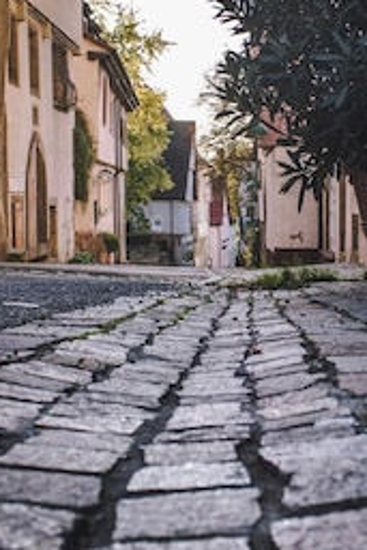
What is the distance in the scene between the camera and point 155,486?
5.07ft

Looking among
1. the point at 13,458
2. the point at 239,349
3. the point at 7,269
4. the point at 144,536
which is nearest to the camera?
the point at 144,536

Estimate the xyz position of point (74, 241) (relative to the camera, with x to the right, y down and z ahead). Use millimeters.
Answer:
(-2566, -816, 20951)

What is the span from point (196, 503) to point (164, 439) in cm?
45

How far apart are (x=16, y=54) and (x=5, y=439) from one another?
14.3 meters

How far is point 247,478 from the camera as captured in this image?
5.13 ft

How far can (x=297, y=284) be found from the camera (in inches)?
249

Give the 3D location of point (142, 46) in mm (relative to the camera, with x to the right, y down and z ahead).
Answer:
(-1474, -8148, 30733)

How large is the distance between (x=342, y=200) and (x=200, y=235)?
47.4 metres

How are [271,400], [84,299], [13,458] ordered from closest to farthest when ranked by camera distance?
[13,458] < [271,400] < [84,299]

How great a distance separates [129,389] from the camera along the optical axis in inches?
94.9

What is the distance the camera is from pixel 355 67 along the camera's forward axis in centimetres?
479

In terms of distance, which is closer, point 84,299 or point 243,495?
point 243,495

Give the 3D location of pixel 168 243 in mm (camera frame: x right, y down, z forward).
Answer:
(-677, -1479, 40702)

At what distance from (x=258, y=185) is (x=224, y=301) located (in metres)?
27.0

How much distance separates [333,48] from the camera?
16.6 ft

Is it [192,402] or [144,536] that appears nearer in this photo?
[144,536]

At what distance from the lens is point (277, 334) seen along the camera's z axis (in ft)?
11.7

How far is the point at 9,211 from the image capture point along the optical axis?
14.6 metres

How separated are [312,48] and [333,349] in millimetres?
2730

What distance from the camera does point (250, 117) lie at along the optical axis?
5.61m

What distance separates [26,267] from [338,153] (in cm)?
422

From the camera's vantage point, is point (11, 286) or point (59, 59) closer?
point (11, 286)
